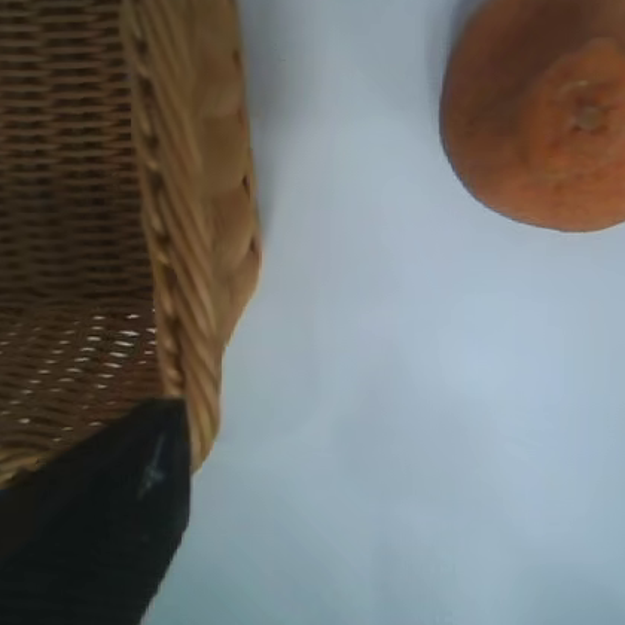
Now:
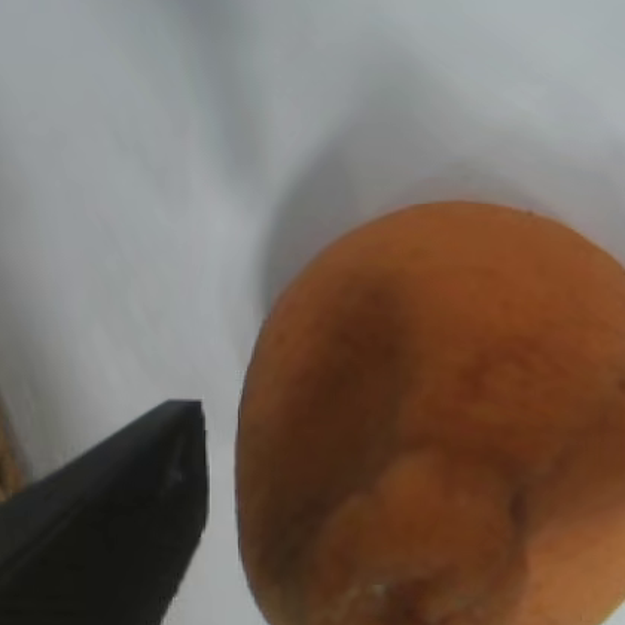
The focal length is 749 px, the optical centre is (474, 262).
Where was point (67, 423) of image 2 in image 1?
[288, 96]
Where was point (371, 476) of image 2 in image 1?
[577, 45]
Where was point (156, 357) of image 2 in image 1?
[369, 53]
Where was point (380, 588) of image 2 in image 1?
[584, 83]
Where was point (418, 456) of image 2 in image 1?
[604, 36]
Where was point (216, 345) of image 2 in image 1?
[413, 49]
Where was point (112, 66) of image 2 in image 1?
out of view
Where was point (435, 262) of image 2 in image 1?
out of view
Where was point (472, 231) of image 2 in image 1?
out of view
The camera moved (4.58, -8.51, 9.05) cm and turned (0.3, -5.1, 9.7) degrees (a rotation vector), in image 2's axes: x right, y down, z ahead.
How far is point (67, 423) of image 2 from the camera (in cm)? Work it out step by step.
Same point in image 1: (288, 96)
Lens distortion: small
Without the rotation = (288, 96) rotated by (-0.3, 5.1, -9.7) degrees = (333, 131)
Shift in y = 131 - 423 = -292 px
Pixels from centre = 131 - 262 = -131 px
Depth = (focal length × move down - pixels from centre × move ahead) / shift = (749 × (-8.51) - (-131) × 9.05) / (-292) = (-6373.99 - (-1185.55)) / (-292) = -5188.44 / (-292) = 17.8 cm
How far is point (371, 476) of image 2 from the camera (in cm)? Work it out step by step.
Same point in image 1: (577, 45)
Lens distortion: small
Without the rotation = (577, 45) rotated by (-0.3, 5.1, -9.7) degrees = (607, 26)
Shift in y = 26 - 476 = -450 px
Pixels from centre = 26 - 262 = -236 px
Depth = (focal length × move down - pixels from centre × move ahead) / shift = (749 × (-8.51) - (-236) × 9.05) / (-450) = (-6373.99 - (-2135.8)) / (-450) = -4238.19 / (-450) = 9.4 cm
